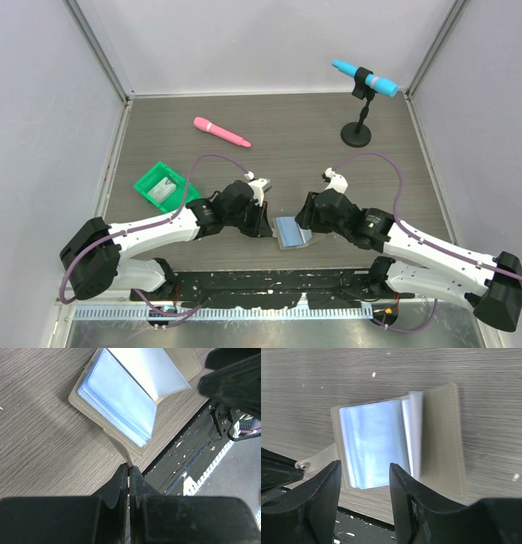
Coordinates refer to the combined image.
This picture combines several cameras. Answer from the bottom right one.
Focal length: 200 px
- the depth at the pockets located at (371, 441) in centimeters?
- 23.2 centimetres.
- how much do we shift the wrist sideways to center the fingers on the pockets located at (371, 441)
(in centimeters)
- 0.8 centimetres right.
